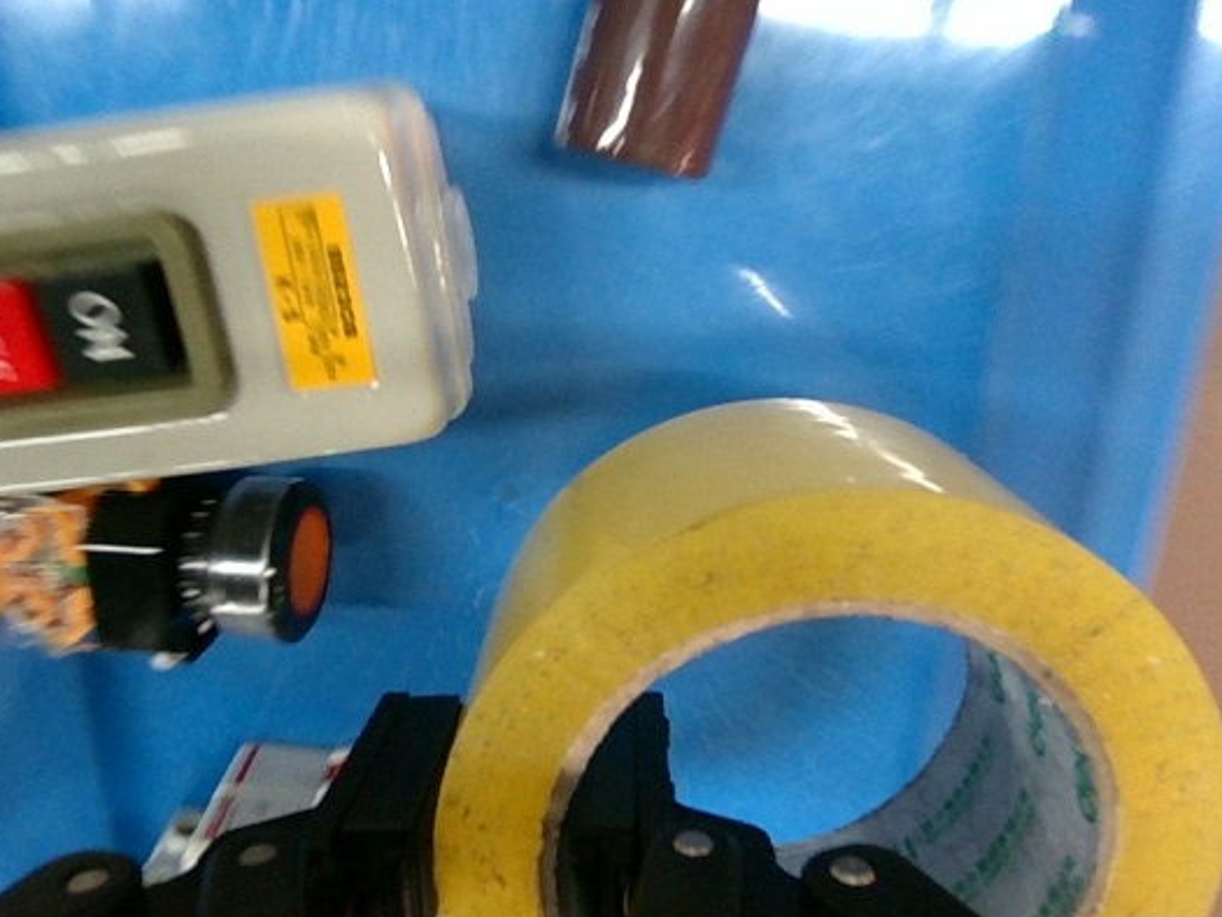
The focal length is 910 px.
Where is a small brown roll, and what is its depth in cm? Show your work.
Pixel: (666, 36)
Edges: (589, 11), (742, 60)
Span in pixels = √((742 − 589)² + (60 − 11)²) = 161 px
Actual span ≈ 2.9 cm
Depth = focal length × actual span / span in pixels = 910 × 2.9 / 161 = 16.4 cm
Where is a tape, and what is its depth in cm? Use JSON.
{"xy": [841, 678], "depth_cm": 22.3}
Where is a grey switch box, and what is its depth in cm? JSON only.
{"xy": [145, 347], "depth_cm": 14.4}
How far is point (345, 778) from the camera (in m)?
0.128
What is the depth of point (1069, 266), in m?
0.178
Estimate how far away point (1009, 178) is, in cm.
18.5
